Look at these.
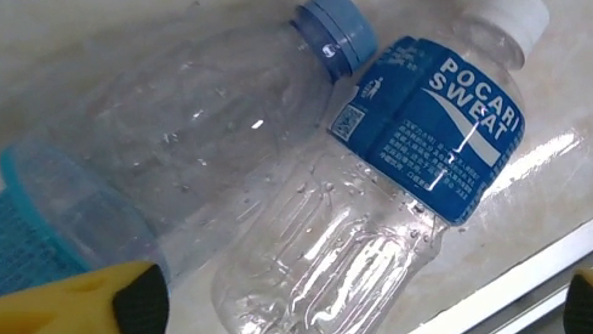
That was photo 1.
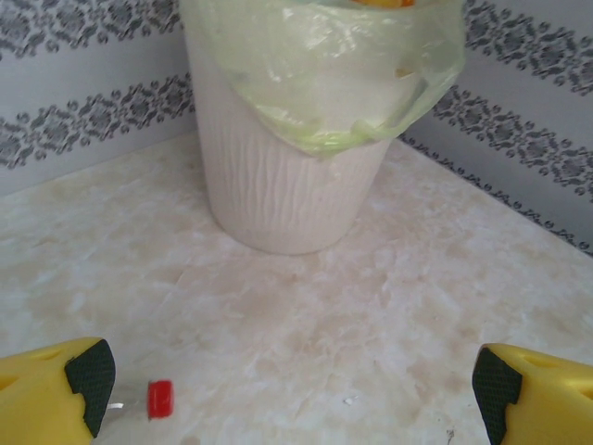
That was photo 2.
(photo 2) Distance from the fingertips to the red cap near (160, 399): 10.4 in.
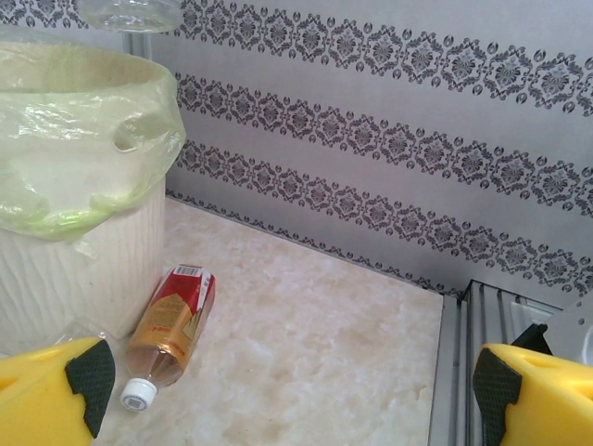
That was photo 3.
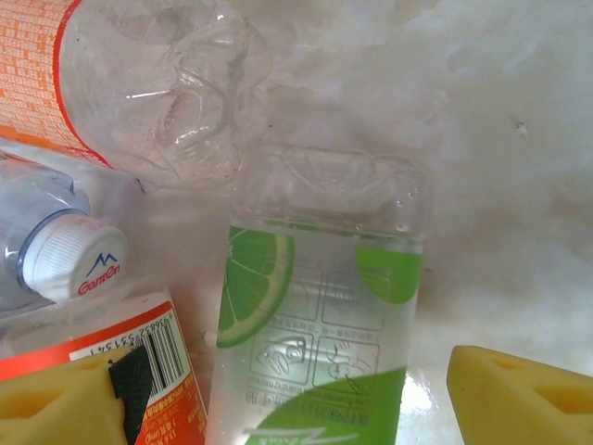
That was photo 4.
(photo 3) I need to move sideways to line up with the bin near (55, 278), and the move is 9.0 in to the left.
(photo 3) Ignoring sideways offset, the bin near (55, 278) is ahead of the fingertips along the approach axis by 8.7 in.
